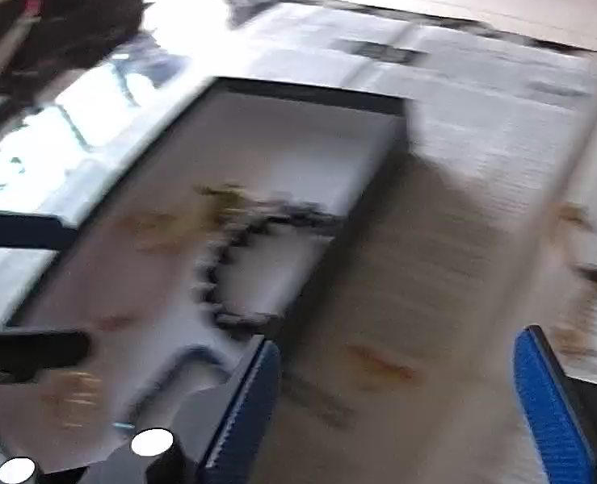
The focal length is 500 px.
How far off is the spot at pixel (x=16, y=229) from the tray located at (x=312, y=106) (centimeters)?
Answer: About 20.7 centimeters, straight-line.
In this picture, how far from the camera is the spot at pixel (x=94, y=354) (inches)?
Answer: The spot at pixel (x=94, y=354) sits about 11.2 inches away.
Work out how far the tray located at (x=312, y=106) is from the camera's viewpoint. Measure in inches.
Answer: 13.1 inches from the camera.
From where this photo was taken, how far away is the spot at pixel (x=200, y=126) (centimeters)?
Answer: Estimated at 37.1 centimeters.
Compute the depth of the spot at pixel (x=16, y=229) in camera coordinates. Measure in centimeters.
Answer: Approximately 21.7 centimeters.
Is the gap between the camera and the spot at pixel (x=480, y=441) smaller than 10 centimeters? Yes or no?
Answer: no
